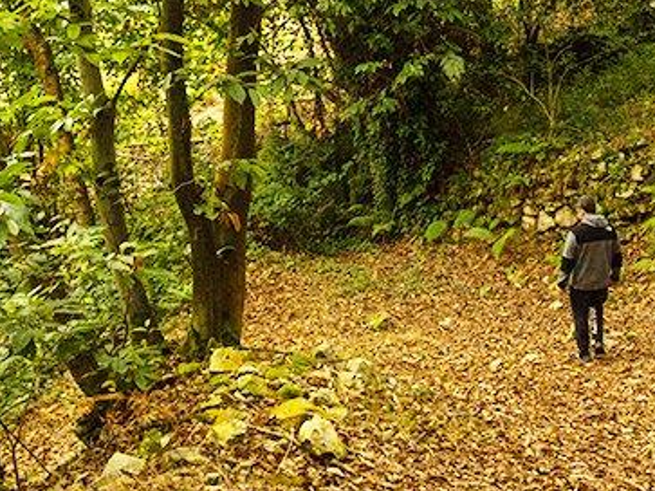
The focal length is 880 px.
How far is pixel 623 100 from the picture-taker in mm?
14044

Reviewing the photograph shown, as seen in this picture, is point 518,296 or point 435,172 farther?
point 435,172

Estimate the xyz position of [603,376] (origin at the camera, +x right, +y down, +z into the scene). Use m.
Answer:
(2.96, 1.39, 9.43)

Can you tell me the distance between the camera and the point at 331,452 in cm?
643

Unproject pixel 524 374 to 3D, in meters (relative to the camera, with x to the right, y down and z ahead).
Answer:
(2.16, 1.40, 9.68)

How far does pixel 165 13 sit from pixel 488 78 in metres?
9.58

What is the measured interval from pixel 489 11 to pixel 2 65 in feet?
28.3

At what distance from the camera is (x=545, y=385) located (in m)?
9.28

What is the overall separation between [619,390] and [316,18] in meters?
8.80

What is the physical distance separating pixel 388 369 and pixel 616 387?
92.5 inches

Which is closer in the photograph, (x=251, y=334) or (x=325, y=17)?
(x=251, y=334)

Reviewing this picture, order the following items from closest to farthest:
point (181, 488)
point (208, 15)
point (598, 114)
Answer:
point (181, 488) → point (208, 15) → point (598, 114)

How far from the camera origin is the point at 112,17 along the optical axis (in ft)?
22.6

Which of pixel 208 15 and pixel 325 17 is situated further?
pixel 325 17

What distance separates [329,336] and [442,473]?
4.90m

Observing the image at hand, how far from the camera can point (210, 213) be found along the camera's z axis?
23.2 ft

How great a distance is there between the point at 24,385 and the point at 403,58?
10.1 m

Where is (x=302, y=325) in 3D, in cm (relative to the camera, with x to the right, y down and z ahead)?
(-34, 110, 1236)

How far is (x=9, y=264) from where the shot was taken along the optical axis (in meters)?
4.93

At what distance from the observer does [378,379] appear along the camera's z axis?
814 cm

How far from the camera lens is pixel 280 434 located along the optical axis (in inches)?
255

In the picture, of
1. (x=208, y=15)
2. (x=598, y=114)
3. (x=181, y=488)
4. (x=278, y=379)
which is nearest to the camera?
(x=181, y=488)

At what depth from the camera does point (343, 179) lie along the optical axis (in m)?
16.7
